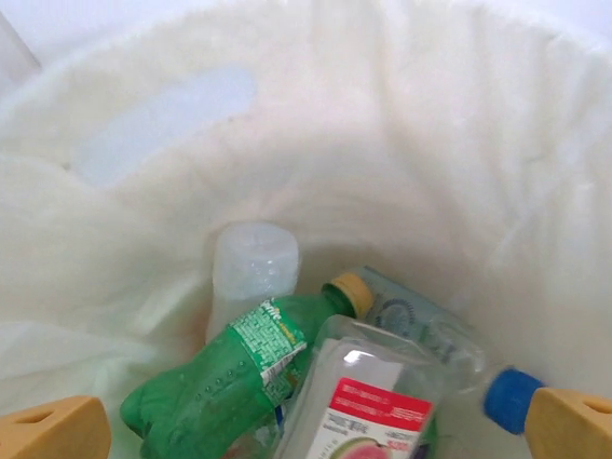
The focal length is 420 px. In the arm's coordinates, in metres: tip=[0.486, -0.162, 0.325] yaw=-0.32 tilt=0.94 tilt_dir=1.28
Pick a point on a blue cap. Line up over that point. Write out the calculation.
Blue cap: at (511, 399)
Going straight down, the gripper lands at: (319, 445)
Gap right in the picture ~ 0.098 m
Gap up in the picture ~ 0.022 m
Picture right, in the arm's axes = (cos(yaw), sin(yaw)) = (cos(-0.32), sin(-0.32)) = (0.949, -0.315)
Picture up, in the arm's axes = (-sin(yaw), cos(yaw)) = (0.315, 0.949)
Move = gap right * picture right + gap up * picture up = 0.098 * (0.949, -0.315) + 0.022 * (0.315, 0.949) = (0.100, -0.010) m
Goal = tip + move = (0.486, -0.162) + (0.100, -0.010) = (0.586, -0.172) m
Length of the move = sqrt(0.100**2 + (-0.010)**2) = 0.100 m
Lined up to begin with (within 0.02 m)? 0.100 >= 0.02, so no
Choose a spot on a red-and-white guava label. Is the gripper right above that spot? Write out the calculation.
Red-and-white guava label: at (363, 437)
Going straight down, the gripper lands at: (319, 445)
Gap right in the picture ~ 0.021 m
Gap up in the picture ~ 0.003 m
Picture right, in the arm's axes = (cos(yaw), sin(yaw)) = (cos(-0.32), sin(-0.32)) = (0.949, -0.315)
Picture up, in the arm's axes = (-sin(yaw), cos(yaw)) = (0.315, 0.949)
Move = gap right * picture right + gap up * picture up = 0.021 * (0.949, -0.315) + 0.003 * (0.315, 0.949) = (0.021, -0.004) m
Goal = tip + move = (0.486, -0.162) + (0.021, -0.004) = (0.507, -0.166) m
Length of the move = sqrt(0.021**2 + (-0.004)**2) = 0.021 m
Lined up (within 0.02 m)? 0.021 >= 0.02, so no
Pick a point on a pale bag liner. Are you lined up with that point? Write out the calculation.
Pale bag liner: at (487, 162)
Going straight down, the gripper lands at: (319, 445)
Gap right in the picture ~ 0.079 m
Gap up in the picture ~ 0.117 m
Picture right, in the arm's axes = (cos(yaw), sin(yaw)) = (cos(-0.32), sin(-0.32)) = (0.949, -0.315)
Picture up, in the arm's axes = (-sin(yaw), cos(yaw)) = (0.315, 0.949)
Move = gap right * picture right + gap up * picture up = 0.079 * (0.949, -0.315) + 0.117 * (0.315, 0.949) = (0.112, 0.086) m
Goal = tip + move = (0.486, -0.162) + (0.112, 0.086) = (0.598, -0.076) m
Length of the move = sqrt(0.112**2 + 0.086**2) = 0.141 m
Lined up (within 0.02 m)? 0.141 >= 0.02, so no
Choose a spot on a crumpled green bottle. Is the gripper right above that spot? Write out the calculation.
Crumpled green bottle: at (218, 390)
Going straight down, the gripper lands at: (319, 445)
Gap right in the picture ~ -0.052 m
Gap up in the picture ~ 0.025 m
Picture right, in the arm's axes = (cos(yaw), sin(yaw)) = (cos(-0.32), sin(-0.32)) = (0.949, -0.315)
Picture up, in the arm's axes = (-sin(yaw), cos(yaw)) = (0.315, 0.949)
Move = gap right * picture right + gap up * picture up = -0.052 * (0.949, -0.315) + 0.025 * (0.315, 0.949) = (-0.041, 0.040) m
Goal = tip + move = (0.486, -0.162) + (-0.041, 0.040) = (0.445, -0.122) m
Length of the move = sqrt((-0.041)**2 + 0.040**2) = 0.057 m
Lined up (within 0.02 m)? 0.057 >= 0.02, so no
